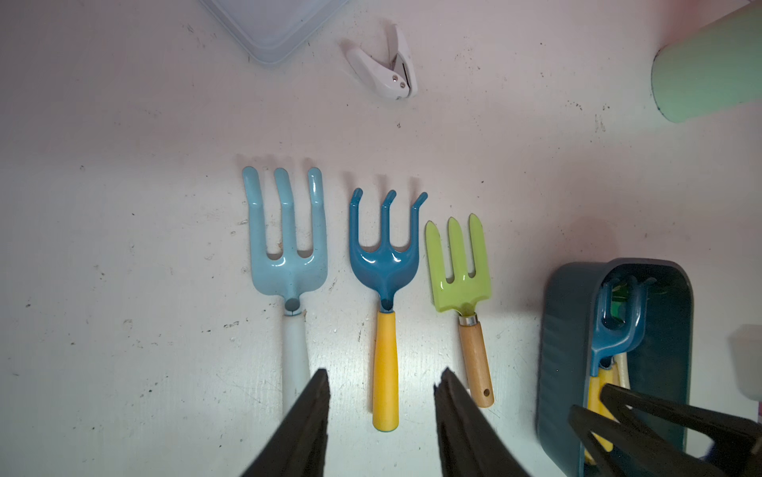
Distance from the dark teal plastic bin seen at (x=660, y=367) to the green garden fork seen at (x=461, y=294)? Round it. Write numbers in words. twenty-seven centimetres
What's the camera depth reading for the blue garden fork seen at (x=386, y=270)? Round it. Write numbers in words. twenty-six centimetres
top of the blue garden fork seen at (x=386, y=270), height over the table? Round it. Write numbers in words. two centimetres
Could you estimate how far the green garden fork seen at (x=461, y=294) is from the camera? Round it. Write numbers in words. twenty-nine centimetres
